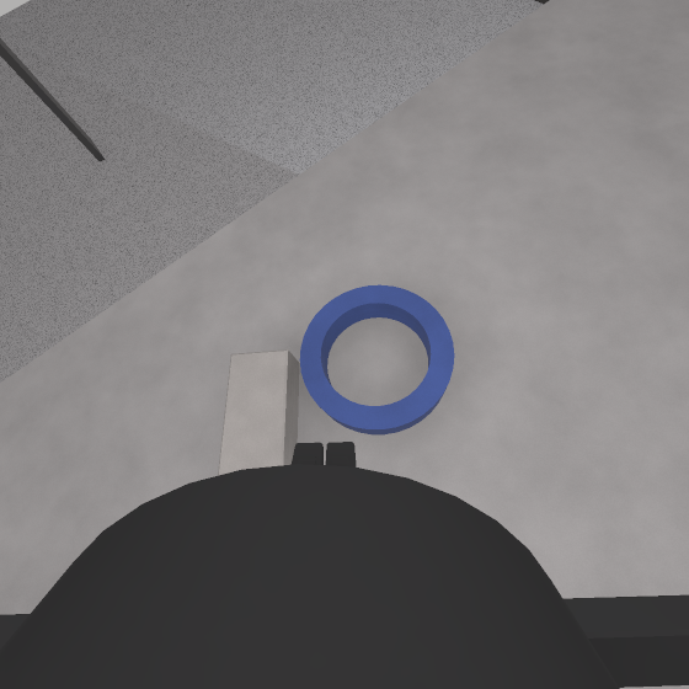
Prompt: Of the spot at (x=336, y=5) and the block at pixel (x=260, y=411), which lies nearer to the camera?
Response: The block at pixel (x=260, y=411).

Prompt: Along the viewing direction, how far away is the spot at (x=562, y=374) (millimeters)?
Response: 237 millimeters.

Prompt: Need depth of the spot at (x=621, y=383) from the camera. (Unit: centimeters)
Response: 22.9 centimeters.

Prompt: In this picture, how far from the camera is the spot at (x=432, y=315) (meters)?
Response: 0.242 meters.

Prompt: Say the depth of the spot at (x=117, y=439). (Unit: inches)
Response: 10.6 inches.

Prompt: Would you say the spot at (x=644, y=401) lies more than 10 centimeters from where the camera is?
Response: Yes.

